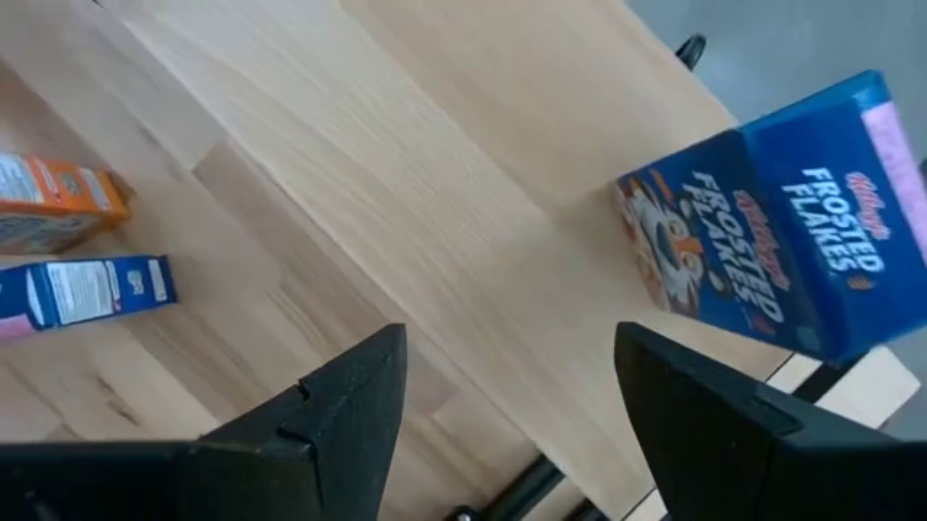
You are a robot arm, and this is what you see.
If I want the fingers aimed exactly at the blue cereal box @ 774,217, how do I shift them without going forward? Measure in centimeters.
7 to the right, 2 up
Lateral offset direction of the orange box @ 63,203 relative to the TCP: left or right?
left
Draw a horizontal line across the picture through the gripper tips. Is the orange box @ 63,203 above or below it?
above
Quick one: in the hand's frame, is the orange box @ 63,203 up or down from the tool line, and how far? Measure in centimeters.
2 down
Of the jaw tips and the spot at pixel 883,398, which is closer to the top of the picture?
the jaw tips
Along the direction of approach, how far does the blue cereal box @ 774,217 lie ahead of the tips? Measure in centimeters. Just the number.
3
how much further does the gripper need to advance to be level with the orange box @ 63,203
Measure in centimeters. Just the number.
22
